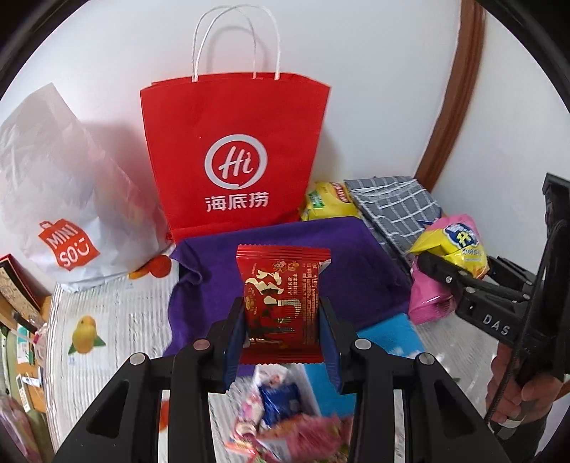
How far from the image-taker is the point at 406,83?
32.9 cm

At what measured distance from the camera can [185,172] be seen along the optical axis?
0.839ft

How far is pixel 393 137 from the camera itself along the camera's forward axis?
17.53 inches

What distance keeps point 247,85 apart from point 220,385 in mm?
264

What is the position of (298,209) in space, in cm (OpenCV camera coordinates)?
(3.1, -6.6, 37.3)

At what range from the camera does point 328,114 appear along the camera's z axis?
36.1 cm

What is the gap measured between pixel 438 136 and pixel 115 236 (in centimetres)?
77.4

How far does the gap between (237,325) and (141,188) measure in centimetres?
35.6

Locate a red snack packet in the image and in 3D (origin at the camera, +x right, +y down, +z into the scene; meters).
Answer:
[281, 303], at (0.000, 0.027, 0.106)

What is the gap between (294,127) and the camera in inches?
9.85

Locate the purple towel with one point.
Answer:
(278, 243)

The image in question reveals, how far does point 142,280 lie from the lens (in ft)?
0.981

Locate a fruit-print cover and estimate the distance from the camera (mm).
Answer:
(106, 320), 239 mm

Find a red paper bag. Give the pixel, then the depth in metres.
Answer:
[232, 156], 0.262 metres

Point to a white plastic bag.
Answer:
[53, 191]

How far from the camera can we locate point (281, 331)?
103mm

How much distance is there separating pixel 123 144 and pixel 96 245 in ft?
0.566

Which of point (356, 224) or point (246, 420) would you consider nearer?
point (246, 420)

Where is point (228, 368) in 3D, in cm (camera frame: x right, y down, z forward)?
(-1.9, 4.3, 6.9)

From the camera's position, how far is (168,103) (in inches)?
7.03

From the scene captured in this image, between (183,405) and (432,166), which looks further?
(432,166)

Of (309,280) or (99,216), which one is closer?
(309,280)
